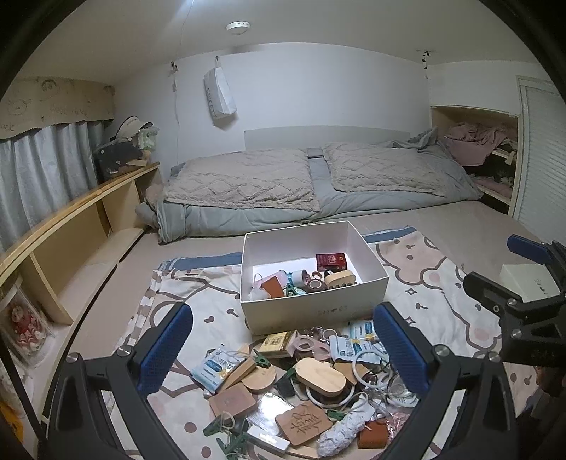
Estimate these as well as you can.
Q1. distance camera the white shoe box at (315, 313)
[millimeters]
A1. Its depth is about 425 millimeters.

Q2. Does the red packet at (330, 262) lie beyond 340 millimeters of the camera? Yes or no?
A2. Yes.

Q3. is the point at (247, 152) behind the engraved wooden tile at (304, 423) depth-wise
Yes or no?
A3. Yes.

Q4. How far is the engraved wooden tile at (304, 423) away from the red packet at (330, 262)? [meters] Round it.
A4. Just about 0.44 meters.

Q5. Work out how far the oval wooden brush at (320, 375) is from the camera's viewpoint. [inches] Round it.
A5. The oval wooden brush at (320, 375) sits about 12 inches away.

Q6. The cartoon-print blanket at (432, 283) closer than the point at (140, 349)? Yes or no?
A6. No.

